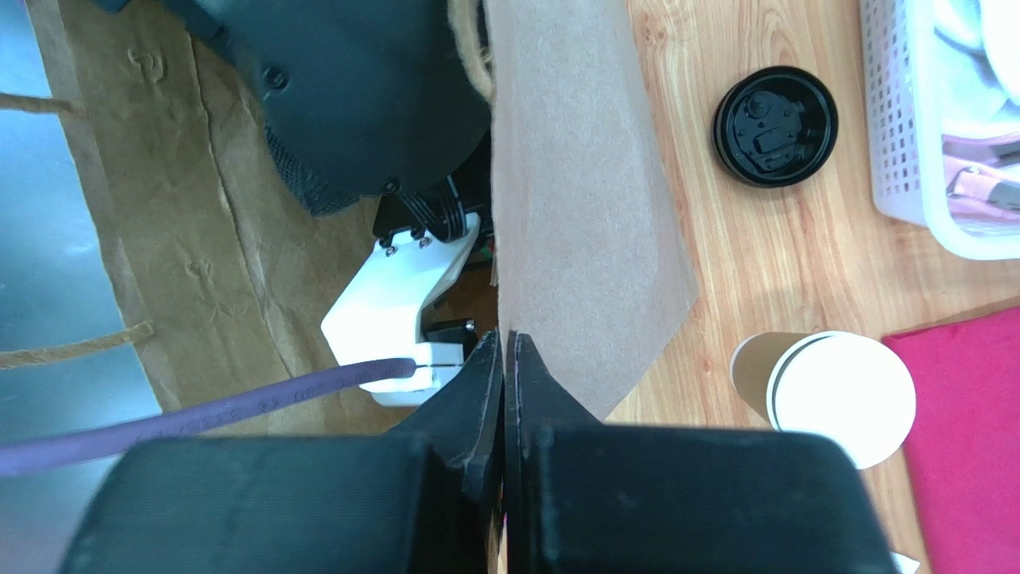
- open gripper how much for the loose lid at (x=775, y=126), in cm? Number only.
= 9.5
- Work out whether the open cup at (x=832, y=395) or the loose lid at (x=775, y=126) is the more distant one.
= loose lid
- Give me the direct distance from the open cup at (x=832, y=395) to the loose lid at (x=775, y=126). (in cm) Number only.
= 21.1
